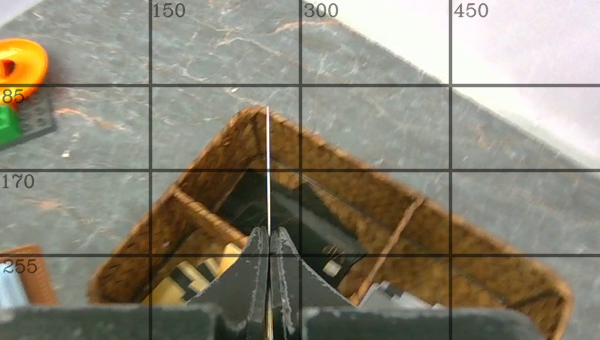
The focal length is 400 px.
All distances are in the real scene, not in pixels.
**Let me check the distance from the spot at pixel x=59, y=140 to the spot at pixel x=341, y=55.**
Estimated: 32cm.

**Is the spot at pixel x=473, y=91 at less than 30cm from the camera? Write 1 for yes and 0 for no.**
0

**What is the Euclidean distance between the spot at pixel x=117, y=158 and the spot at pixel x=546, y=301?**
Looks like 38cm.

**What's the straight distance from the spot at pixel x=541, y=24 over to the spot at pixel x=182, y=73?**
Somewhere around 35cm.

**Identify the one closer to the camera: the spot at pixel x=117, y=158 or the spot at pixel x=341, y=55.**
The spot at pixel x=117, y=158 sits closer.

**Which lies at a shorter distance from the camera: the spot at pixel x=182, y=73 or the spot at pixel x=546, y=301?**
I'd say the spot at pixel x=546, y=301.

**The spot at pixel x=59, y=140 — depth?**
Maybe 40cm.

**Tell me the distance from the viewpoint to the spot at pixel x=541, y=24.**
About 35cm.

